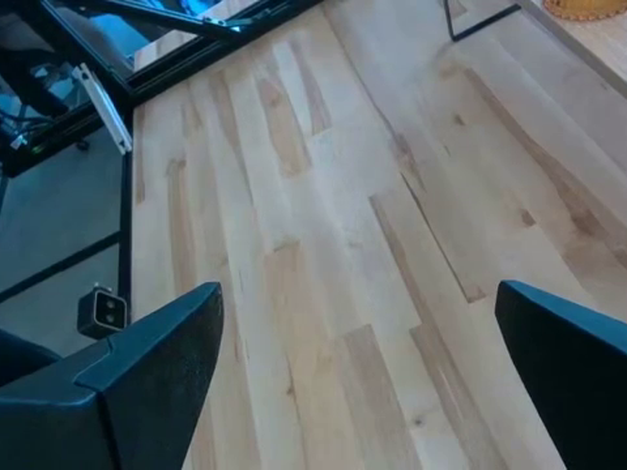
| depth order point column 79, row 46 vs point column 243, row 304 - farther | point column 79, row 46 |
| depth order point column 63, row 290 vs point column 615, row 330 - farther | point column 63, row 290 |
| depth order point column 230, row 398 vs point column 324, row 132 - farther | point column 324, row 132 |
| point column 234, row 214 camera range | 52.5 cm |
